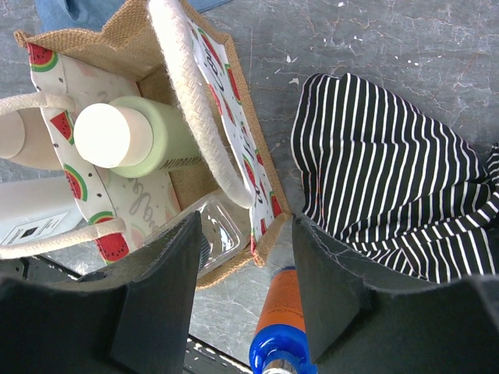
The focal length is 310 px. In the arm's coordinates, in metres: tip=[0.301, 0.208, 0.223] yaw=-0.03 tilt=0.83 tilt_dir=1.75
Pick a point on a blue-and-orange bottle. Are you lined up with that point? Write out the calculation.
Blue-and-orange bottle: at (279, 346)
Going straight down, the gripper lands at: (285, 187)
Gap right in the image ≈ 0.008 m
Gap up in the image ≈ -0.115 m
Image right, in the arm's axes = (cos(yaw), sin(yaw)) = (cos(-0.03), sin(-0.03)) = (1.000, -0.030)
Image up, in the arm's axes = (-sin(yaw), cos(yaw)) = (0.030, 1.000)
Move = gap right · image right + gap up · image up = 0.008 · (1.000, -0.030) + (-0.115) · (0.030, 1.000) = (0.005, -0.115) m
Goal = tip + move = (0.301, 0.208) + (0.005, -0.115) = (0.306, 0.093) m
Length of the move = √(0.005² + (-0.115)²) = 0.115 m
Lined up (within 0.02 m)? 0.115 ≥ 0.02, so no
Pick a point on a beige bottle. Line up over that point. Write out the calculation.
Beige bottle: at (25, 138)
Going straight down, the gripper lands at: (285, 187)
Gap right in the image ≈ -0.210 m
Gap up in the image ≈ 0.049 m
Image right, in the arm's axes = (cos(yaw), sin(yaw)) = (cos(-0.03), sin(-0.03)) = (1.000, -0.030)
Image up, in the arm's axes = (-sin(yaw), cos(yaw)) = (0.030, 1.000)
Move = gap right · image right + gap up · image up = -0.210 · (1.000, -0.030) + 0.049 · (0.030, 1.000) = (-0.209, 0.055) m
Goal = tip + move = (0.301, 0.208) + (-0.209, 0.055) = (0.092, 0.263) m
Length of the move = √((-0.209)² + 0.055²) = 0.216 m
Already lined up (within 0.02 m)? 0.216 ≥ 0.02, so no
